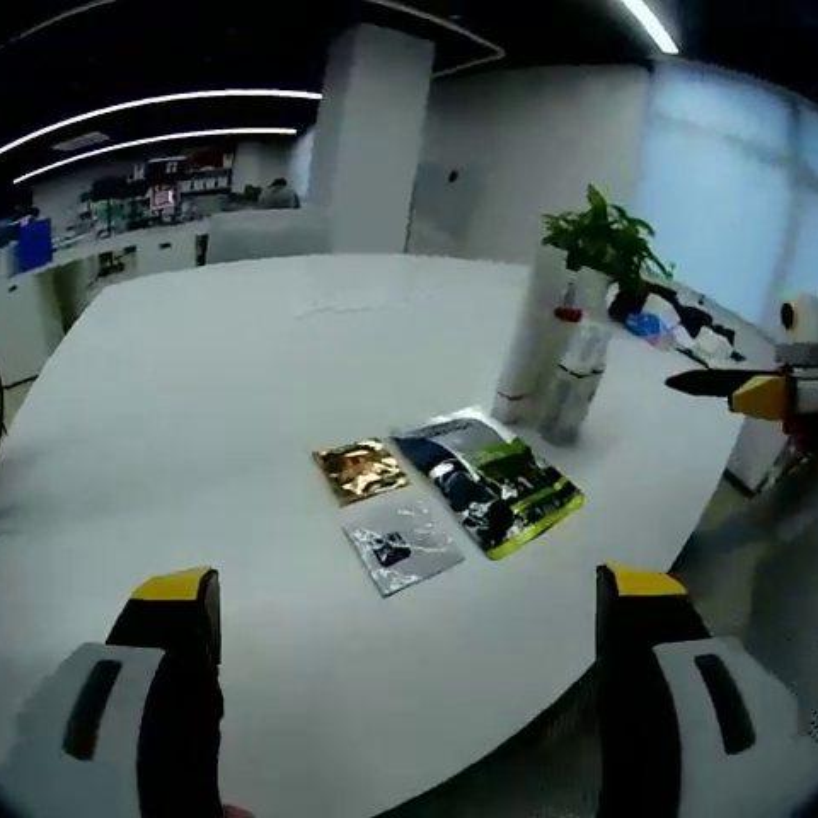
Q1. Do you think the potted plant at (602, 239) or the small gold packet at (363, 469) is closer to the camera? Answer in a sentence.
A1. Of the potted plant at (602, 239) and the small gold packet at (363, 469), the lower depth value goes to the small gold packet.

